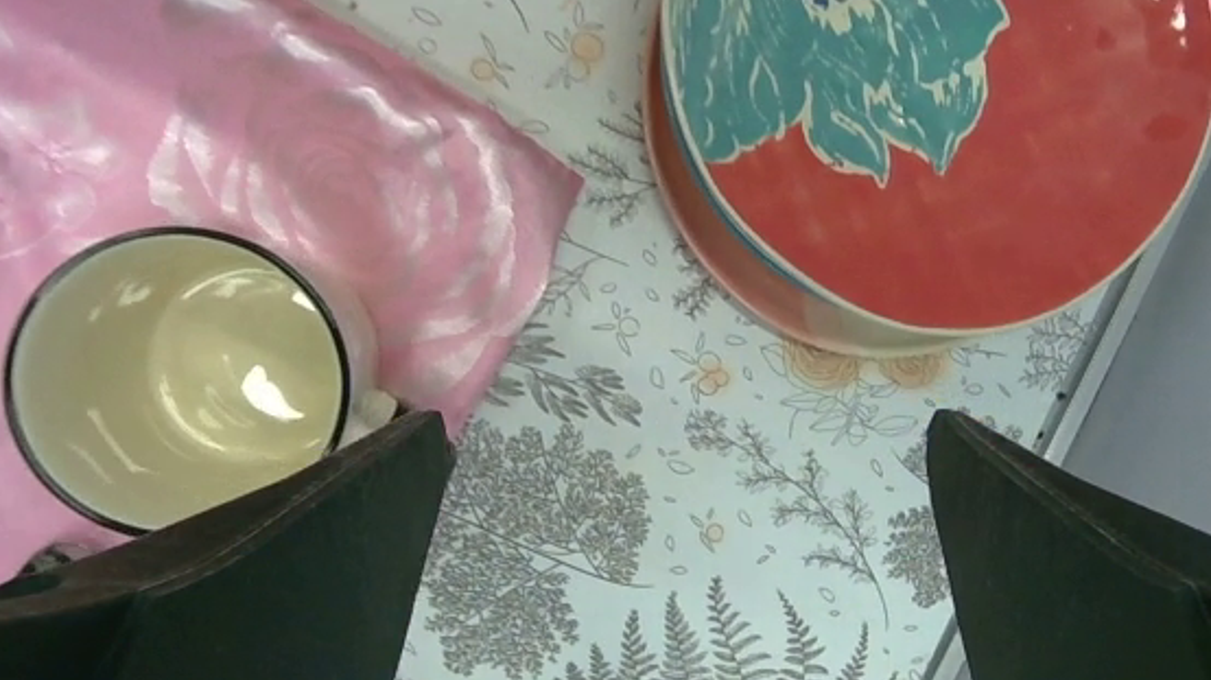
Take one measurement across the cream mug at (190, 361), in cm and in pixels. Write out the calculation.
Physical size ≈ 8.8 cm
Endpoints: (11, 433), (326, 307)
Size in pixels = sqrt((326 - 11)^2 + (433 - 307)^2) = 339 px
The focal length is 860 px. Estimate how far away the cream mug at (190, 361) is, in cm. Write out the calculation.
Distance = focal length * physical size / size in pixels = 860 * 8.8 / 339 = 22.3 cm
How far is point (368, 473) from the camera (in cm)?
11.3
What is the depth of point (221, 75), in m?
0.292
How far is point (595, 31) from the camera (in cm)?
34.3
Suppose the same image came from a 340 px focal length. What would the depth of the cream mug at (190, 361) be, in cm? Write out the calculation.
Distance = focal length * physical size / size in pixels = 340 * 8.8 / 339 = 8.8 cm
